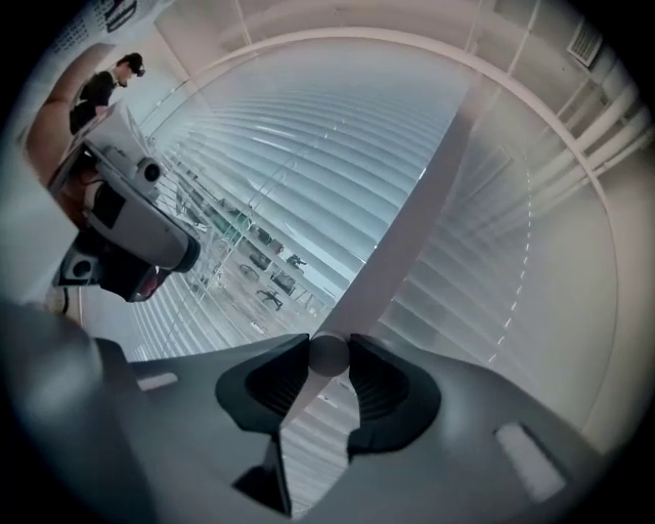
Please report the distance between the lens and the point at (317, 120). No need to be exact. 8 inches
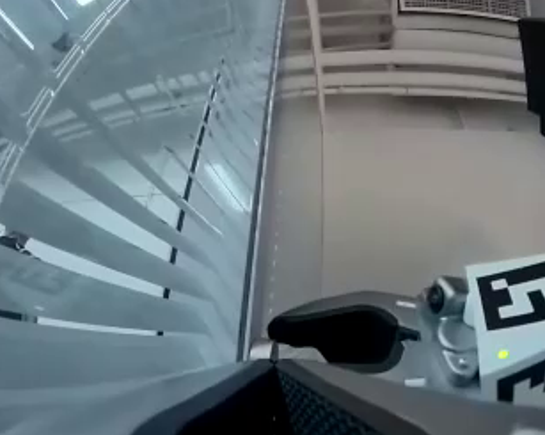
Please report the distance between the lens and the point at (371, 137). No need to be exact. 67 inches
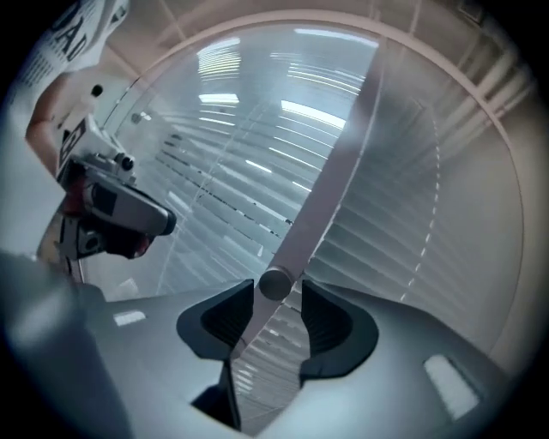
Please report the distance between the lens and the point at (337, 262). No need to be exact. 5 inches
